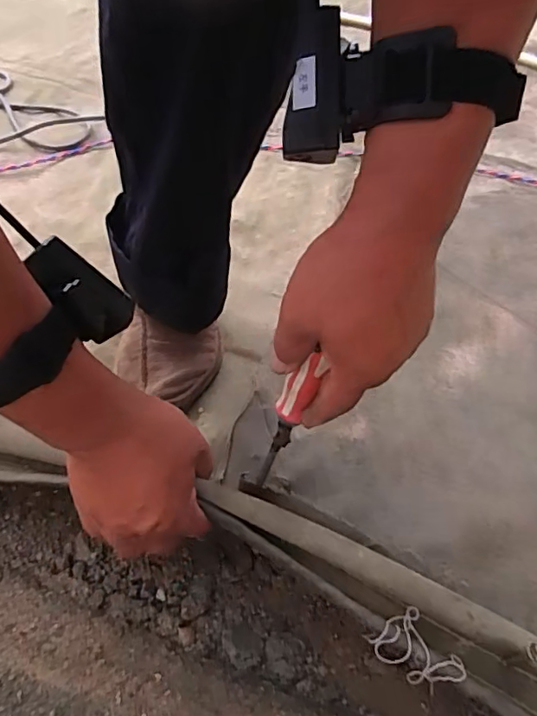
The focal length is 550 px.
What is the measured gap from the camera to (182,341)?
1.741ft

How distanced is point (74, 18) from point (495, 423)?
1175 millimetres

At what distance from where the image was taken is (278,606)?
1.378 ft

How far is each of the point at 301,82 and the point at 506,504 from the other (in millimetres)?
397

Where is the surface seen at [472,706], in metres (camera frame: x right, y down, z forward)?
(0.140, 0.241, 0.393)

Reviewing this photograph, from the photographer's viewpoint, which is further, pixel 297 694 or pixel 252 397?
pixel 252 397

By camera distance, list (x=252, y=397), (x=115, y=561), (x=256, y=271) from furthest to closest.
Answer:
1. (x=256, y=271)
2. (x=252, y=397)
3. (x=115, y=561)

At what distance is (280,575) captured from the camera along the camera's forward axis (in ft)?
1.426

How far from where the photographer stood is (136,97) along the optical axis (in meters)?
0.357

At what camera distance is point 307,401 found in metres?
0.374

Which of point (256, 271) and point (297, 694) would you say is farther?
point (256, 271)

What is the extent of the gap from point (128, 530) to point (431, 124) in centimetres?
28.9

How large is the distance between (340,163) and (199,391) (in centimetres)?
51.6

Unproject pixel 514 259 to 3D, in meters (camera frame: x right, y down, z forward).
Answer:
(0.328, -0.133, 0.748)

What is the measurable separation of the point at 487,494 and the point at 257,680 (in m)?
0.258

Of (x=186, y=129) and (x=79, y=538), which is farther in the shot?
(x=79, y=538)

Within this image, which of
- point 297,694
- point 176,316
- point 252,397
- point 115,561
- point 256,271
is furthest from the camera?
point 256,271

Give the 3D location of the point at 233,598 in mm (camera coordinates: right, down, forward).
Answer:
(-28, 182, 419)

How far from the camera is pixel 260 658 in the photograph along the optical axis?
39.2 centimetres

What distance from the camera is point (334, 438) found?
0.519 meters

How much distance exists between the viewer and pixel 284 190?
2.624 ft

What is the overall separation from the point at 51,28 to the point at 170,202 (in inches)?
35.84

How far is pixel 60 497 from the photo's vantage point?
45.1 centimetres
